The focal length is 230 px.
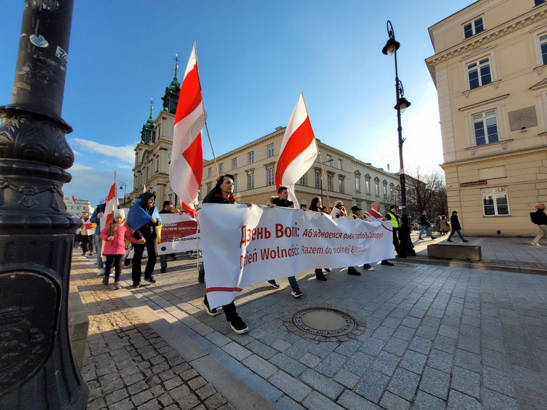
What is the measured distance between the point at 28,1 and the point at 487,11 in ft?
88.9

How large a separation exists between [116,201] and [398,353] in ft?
22.5

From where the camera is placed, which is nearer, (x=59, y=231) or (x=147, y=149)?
(x=59, y=231)

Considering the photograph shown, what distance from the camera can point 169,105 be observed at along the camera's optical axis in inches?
2013

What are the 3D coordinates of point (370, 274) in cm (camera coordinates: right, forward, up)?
(260, 611, -186)

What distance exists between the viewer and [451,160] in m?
17.4

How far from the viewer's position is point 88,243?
41.5 ft

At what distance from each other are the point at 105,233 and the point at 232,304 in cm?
410

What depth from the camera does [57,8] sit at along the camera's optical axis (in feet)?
4.80

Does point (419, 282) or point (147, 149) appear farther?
point (147, 149)

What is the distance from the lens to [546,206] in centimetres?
1354

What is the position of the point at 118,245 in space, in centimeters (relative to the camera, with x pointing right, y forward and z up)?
(-357, 525, -93)

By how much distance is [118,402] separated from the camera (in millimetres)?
1745

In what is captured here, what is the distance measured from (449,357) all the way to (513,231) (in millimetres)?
18157

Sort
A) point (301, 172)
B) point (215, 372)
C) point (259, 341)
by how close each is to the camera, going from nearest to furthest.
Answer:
point (215, 372), point (259, 341), point (301, 172)

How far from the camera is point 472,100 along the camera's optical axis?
673 inches

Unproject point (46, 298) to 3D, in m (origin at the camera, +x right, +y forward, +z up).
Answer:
(-1.19, 1.20, -0.49)

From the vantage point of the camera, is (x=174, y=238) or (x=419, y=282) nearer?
(x=419, y=282)

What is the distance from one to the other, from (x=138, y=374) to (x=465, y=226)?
68.1ft

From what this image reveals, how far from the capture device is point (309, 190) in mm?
34094

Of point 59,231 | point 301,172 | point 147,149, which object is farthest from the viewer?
point 147,149

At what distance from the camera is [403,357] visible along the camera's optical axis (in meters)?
2.35

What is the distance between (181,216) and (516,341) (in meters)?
8.55
